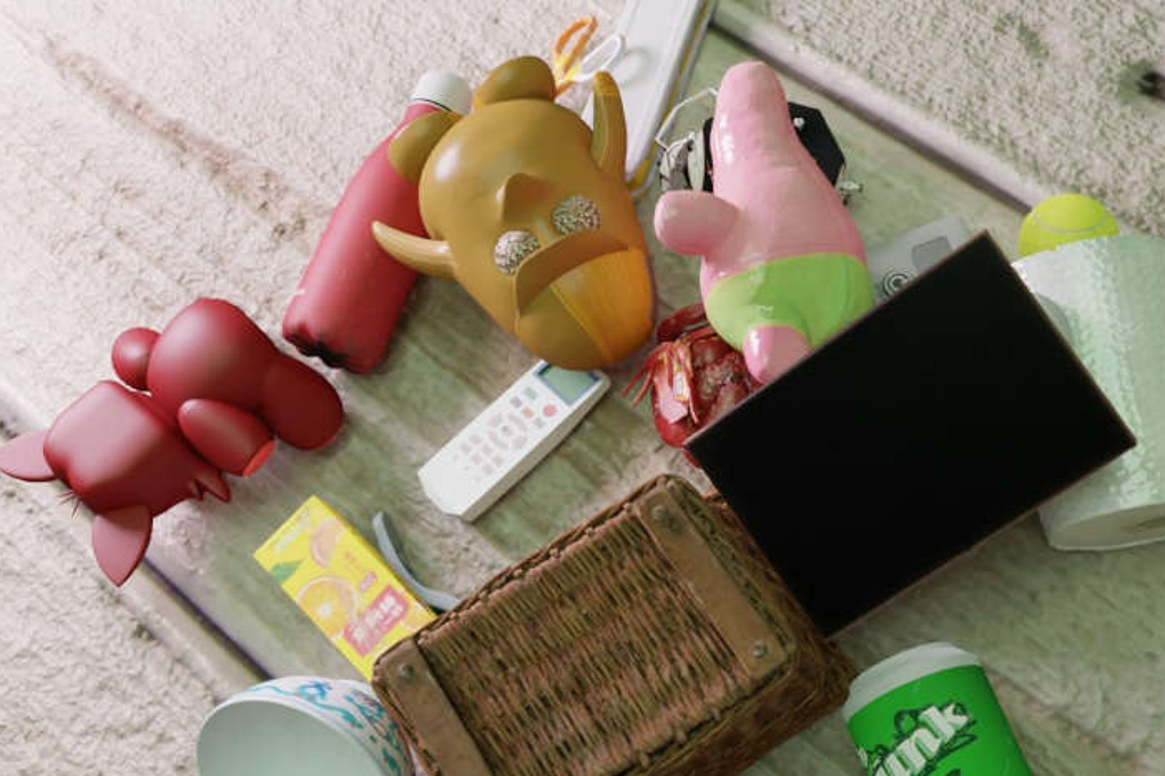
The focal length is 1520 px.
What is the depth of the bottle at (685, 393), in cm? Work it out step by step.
Edge pixels: (660, 322), (731, 410)
Actual size parallel to the image plane ≈ 7.4 cm
Size in pixels = √((731 − 660)² + (410 − 322)²) = 113 px
Depth = focal length × actual size / size in pixels = 1520 × 7.4 / 113 = 99.5 cm
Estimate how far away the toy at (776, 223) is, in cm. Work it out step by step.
Edge pixels: (723, 75), (855, 320)
Actual size parallel to the image plane ≈ 17.6 cm
Size in pixels = √((855 − 723)² + (320 − 75)²) = 278 px
Depth = focal length × actual size / size in pixels = 1520 × 17.6 / 278 = 96.2 cm
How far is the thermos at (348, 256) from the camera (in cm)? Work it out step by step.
Edge pixels: (449, 71), (324, 365)
Actual size parallel to the image plane ≈ 23.5 cm
Size in pixels = √((449 − 324)² + (365 − 71)²) = 319 px
Depth = focal length × actual size / size in pixels = 1520 × 23.5 / 319 = 112.0 cm
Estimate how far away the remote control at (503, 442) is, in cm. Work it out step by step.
Edge pixels: (442, 512), (601, 369)
Actual size parallel to the image plane ≈ 14.7 cm
Size in pixels = √((601 − 442)² + (512 − 369)²) = 214 px
Depth = focal length × actual size / size in pixels = 1520 × 14.7 / 214 = 104.4 cm
